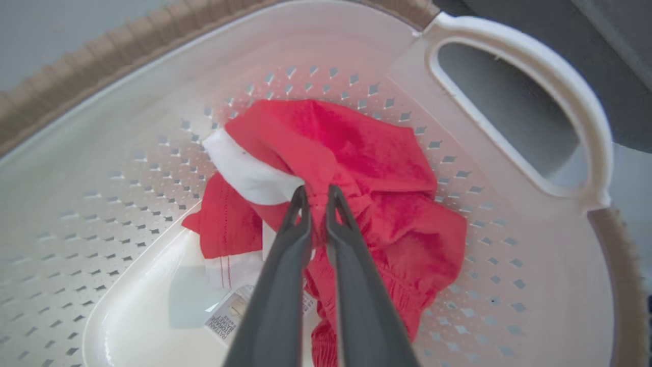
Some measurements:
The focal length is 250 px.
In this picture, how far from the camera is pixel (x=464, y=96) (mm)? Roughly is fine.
120 millimetres
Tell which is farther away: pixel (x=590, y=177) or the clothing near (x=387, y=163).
the clothing near (x=387, y=163)
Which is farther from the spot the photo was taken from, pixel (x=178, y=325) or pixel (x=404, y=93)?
pixel (x=178, y=325)
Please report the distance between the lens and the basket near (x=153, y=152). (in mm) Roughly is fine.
133 millimetres
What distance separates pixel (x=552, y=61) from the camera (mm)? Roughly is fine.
89 millimetres
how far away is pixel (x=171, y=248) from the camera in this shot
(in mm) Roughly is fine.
196 millimetres
